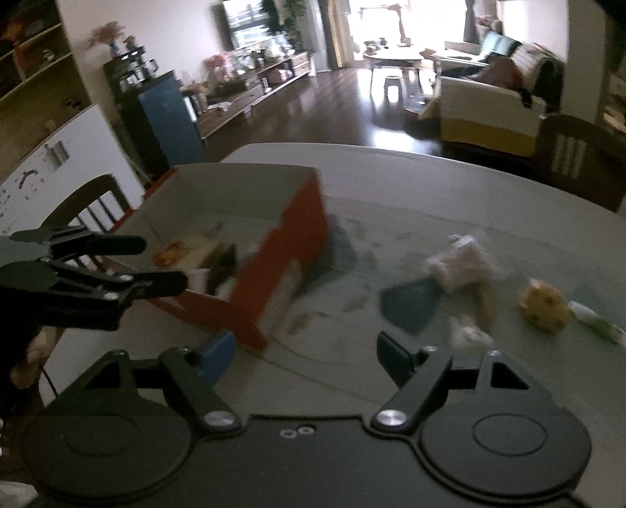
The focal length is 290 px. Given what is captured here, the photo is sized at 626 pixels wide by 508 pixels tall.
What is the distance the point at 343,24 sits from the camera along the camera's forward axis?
3422 millimetres

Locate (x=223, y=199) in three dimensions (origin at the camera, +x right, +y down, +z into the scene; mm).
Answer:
(-145, -118, 478)

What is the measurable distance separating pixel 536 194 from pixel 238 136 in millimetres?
2719

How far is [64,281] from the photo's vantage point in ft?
0.397

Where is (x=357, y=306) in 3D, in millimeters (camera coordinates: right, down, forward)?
(59, 46, 343)

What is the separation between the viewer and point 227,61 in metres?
2.536

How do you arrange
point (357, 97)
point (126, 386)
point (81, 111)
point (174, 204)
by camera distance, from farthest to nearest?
1. point (357, 97)
2. point (81, 111)
3. point (174, 204)
4. point (126, 386)

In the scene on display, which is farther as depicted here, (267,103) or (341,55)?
(341,55)

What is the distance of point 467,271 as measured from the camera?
309 millimetres

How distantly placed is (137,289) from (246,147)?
62.4cm

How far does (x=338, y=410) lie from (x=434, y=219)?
0.308 meters

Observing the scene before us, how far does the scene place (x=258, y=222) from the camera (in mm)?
473

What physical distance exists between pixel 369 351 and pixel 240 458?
273mm

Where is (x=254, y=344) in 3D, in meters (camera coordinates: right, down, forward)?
(-0.061, 0.087, 0.321)

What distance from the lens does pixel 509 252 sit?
0.346 m

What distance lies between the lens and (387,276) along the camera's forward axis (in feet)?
1.188

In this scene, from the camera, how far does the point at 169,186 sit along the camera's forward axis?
0.458 metres

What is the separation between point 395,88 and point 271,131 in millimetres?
1623

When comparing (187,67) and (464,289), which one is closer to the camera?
(464,289)

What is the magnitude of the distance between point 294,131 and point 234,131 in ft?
2.332

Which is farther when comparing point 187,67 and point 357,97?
point 357,97

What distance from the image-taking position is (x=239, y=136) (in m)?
2.598

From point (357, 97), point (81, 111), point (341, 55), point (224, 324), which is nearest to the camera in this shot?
point (224, 324)
